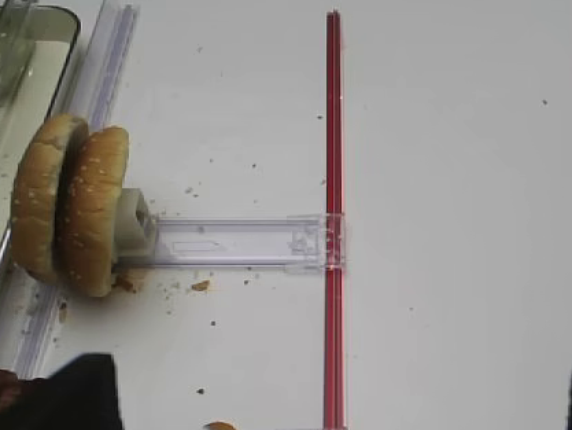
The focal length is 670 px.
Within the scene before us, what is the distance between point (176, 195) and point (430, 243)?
16.5 centimetres

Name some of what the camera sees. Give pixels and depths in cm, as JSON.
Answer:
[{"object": "white table", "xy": [520, 160], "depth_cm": 44.1}, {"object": "sesame buns", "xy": [72, 204], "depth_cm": 34.0}]

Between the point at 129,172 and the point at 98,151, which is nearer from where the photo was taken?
the point at 98,151

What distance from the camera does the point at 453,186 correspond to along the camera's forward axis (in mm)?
431

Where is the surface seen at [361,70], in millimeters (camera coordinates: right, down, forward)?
(57, -109, 503)

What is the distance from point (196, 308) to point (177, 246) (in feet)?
0.149

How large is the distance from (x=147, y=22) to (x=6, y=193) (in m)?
0.185

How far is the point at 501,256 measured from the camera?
1.299 feet

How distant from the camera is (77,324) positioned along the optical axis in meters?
0.385

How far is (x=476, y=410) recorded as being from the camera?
0.340 metres

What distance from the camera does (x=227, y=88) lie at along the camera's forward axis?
49.7 cm

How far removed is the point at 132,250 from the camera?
396 millimetres

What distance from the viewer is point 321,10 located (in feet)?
1.802

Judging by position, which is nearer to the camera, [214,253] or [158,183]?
[214,253]

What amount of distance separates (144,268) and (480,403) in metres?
0.206

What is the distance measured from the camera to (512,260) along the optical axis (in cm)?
39.4

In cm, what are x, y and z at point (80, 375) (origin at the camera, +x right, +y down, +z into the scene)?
(-3.2, 2.5, 10.9)

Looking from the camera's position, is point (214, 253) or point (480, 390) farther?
point (214, 253)
